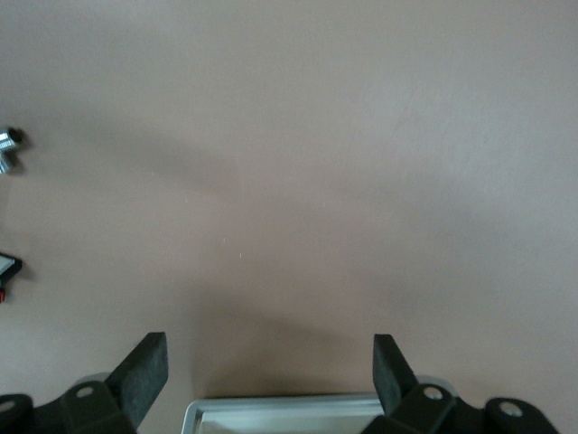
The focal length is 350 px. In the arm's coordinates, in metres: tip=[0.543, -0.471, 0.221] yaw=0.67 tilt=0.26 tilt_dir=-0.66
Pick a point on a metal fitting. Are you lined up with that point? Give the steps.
Metal fitting: at (11, 136)
Spot straight below the gripper: (268, 208)
Offset right in the image ≈ -0.237 m
Offset up in the image ≈ 0.084 m
Image right, in the arm's axes = (cos(yaw), sin(yaw)) = (cos(0.67), sin(0.67)) = (0.784, 0.621)
Image up, in the arm's axes = (-sin(yaw), cos(yaw)) = (-0.621, 0.784)
Move = offset right × image right + offset up × image up = -0.237 × (0.784, 0.621) + 0.084 × (-0.621, 0.784) = (-0.238, -0.081) m
Target = tip + move = (0.543, -0.471) + (-0.238, -0.081) = (0.305, -0.552) m
Distance to move = √((-0.238)² + (-0.081)²) = 0.251 m
Lined up (within 0.02 m)? 0.251 ≥ 0.02, so no
